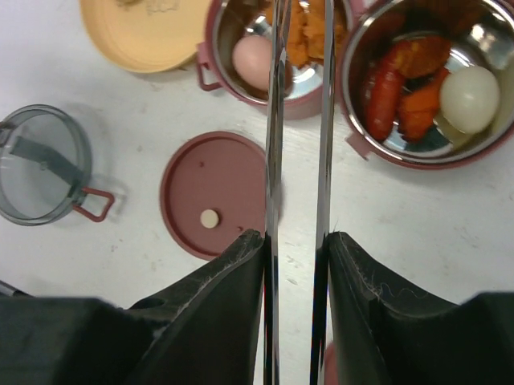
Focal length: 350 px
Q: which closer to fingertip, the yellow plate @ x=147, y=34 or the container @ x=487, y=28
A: Considering the yellow plate and the container @ x=487, y=28, the one nearest the gripper tips turns out to be the container.
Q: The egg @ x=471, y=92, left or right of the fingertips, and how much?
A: The left/right gap between the gripper fingers and the egg @ x=471, y=92 measures 147 millimetres right.
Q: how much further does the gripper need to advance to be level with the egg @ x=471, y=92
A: The axial distance from the jaws to the egg @ x=471, y=92 is 172 millimetres.
